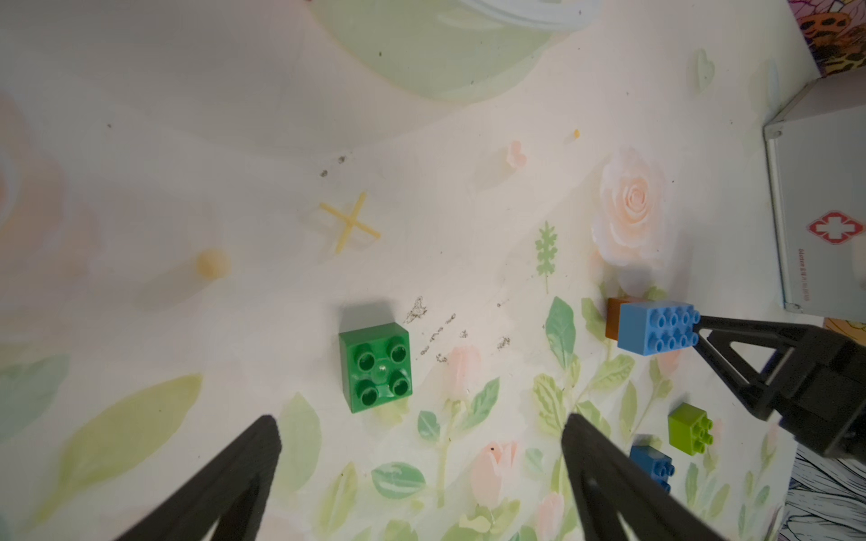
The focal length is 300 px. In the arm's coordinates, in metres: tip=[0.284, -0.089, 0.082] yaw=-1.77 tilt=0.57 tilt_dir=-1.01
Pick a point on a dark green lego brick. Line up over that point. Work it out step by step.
Dark green lego brick: pixel (374, 348)
Spot straight below the gripper: (376, 366)
Gap right in the image ≈ 0.000 m
Gap up in the image ≈ 0.008 m
Image right, in the arm's axes = (cos(yaw), sin(yaw)) = (cos(-1.77), sin(-1.77)) = (-0.198, -0.980)
Image up, in the arm's axes = (-sin(yaw), cos(yaw)) = (0.980, -0.198)
Move = gap right × image right + gap up × image up = 0.000 × (-0.198, -0.980) + 0.008 × (0.980, -0.198) = (0.008, -0.002) m
Goal = tip + move = (0.284, -0.089) + (0.008, -0.002) = (0.292, -0.091) m
Distance to move = √(0.008² + (-0.002)²) = 0.008 m
Already lined up (within 0.02 m)? 0.008 < 0.02, so yes
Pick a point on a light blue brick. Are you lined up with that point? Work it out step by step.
Light blue brick: pixel (656, 323)
Spot straight below the gripper: (376, 366)
Gap right in the image ≈ 0.196 m
Gap up in the image ≈ 0.001 m
Image right, in the arm's axes = (cos(yaw), sin(yaw)) = (cos(-1.77), sin(-1.77)) = (-0.198, -0.980)
Image up, in the arm's axes = (-sin(yaw), cos(yaw)) = (0.980, -0.198)
Move = gap right × image right + gap up × image up = 0.196 × (-0.198, -0.980) + 0.001 × (0.980, -0.198) = (-0.038, -0.192) m
Goal = tip + move = (0.284, -0.089) + (-0.038, -0.192) = (0.246, -0.281) m
Distance to move = √((-0.038)² + (-0.192)²) = 0.196 m
Lined up (within 0.02 m)? 0.196 ≥ 0.02, so no
